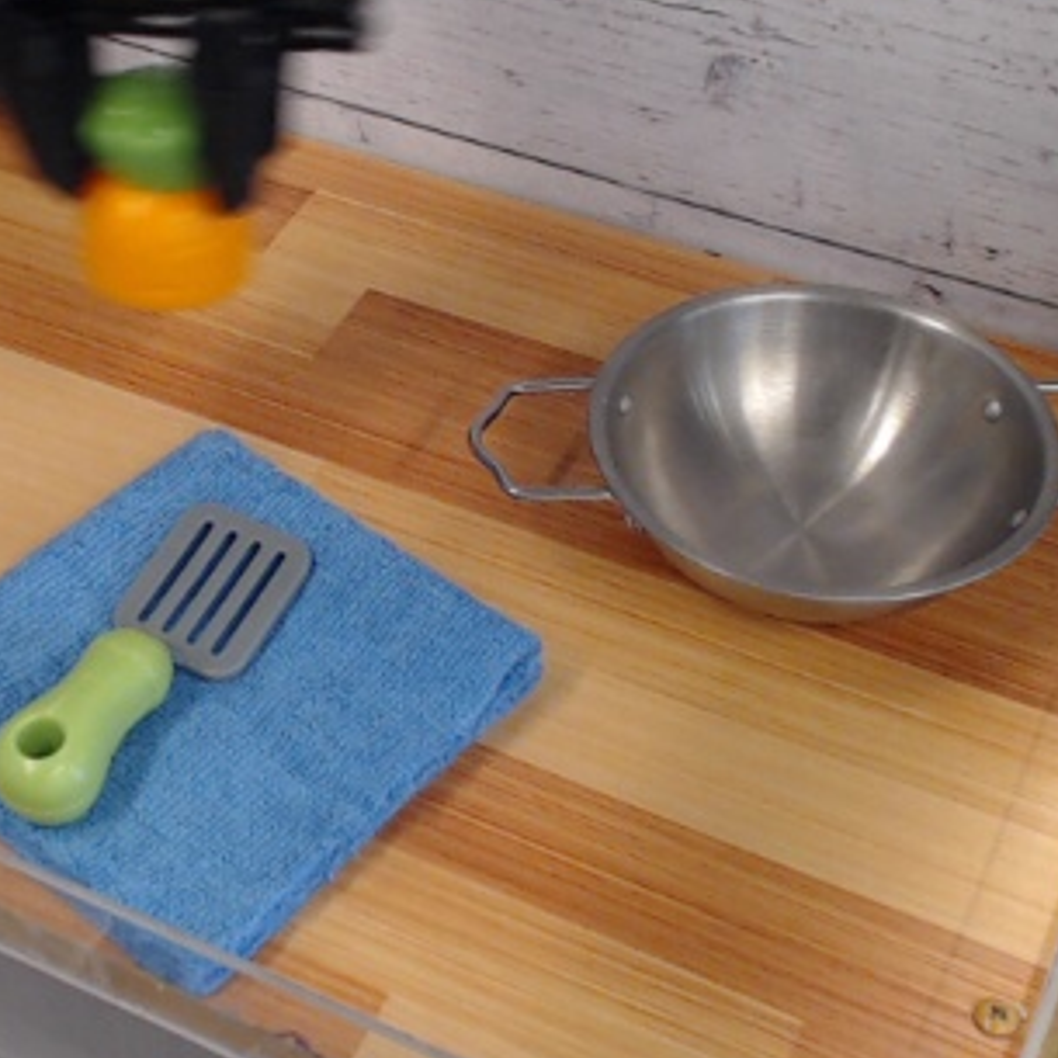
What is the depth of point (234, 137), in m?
0.440
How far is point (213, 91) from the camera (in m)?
0.433
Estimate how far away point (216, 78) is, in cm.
43.0
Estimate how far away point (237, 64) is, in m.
0.426
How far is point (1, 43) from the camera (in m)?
0.439
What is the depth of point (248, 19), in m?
0.419
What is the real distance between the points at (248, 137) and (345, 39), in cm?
3.0
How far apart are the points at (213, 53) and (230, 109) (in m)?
0.013
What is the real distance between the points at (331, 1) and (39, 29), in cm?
6.4
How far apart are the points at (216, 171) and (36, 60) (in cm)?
4.4
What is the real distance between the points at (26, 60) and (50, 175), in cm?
3.1
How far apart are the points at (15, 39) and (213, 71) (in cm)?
4.3
